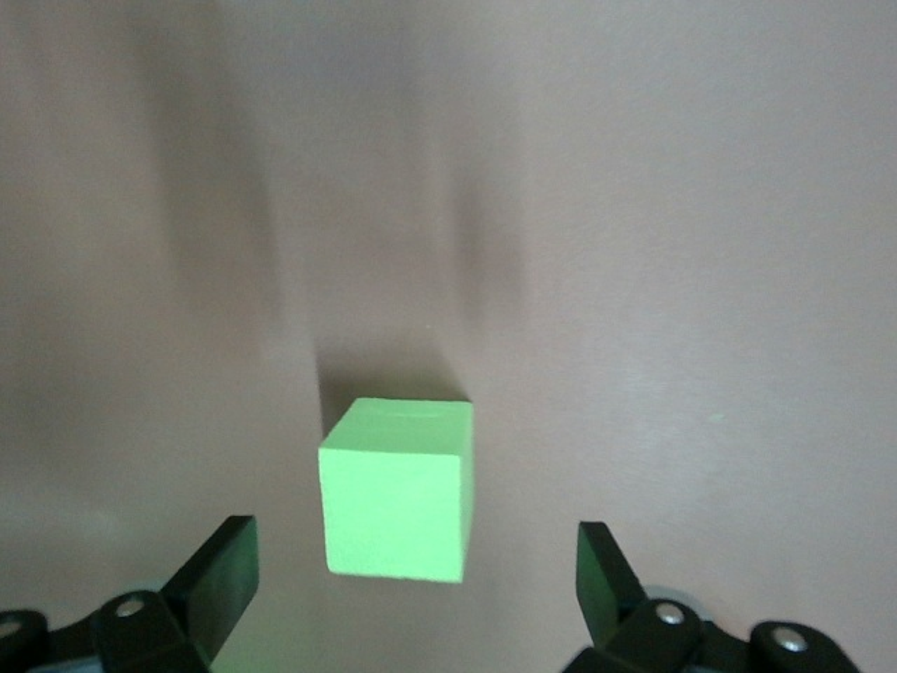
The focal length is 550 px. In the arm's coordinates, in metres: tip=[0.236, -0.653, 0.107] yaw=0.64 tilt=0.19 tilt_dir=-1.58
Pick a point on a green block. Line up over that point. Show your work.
Green block: at (395, 488)
Where the gripper would land: (439, 475)
Gap right in the picture ≈ -0.017 m
Gap up in the picture ≈ -0.006 m
Picture right, in the arm's axes = (cos(yaw), sin(yaw)) = (cos(0.64), sin(0.64)) = (0.802, 0.597)
Picture up, in the arm's axes = (-sin(yaw), cos(yaw)) = (-0.597, 0.802)
Move = gap right * picture right + gap up * picture up = -0.017 * (0.802, 0.597) + (-0.006) * (-0.597, 0.802) = (-0.010, -0.015) m
Goal = tip + move = (0.236, -0.653) + (-0.010, -0.015) = (0.226, -0.668) m
Length of the move = sqrt((-0.010)^2 + (-0.015)^2) = 0.018 m
Lined up to begin with (within 0.02 m)? 0.018 < 0.02, so yes
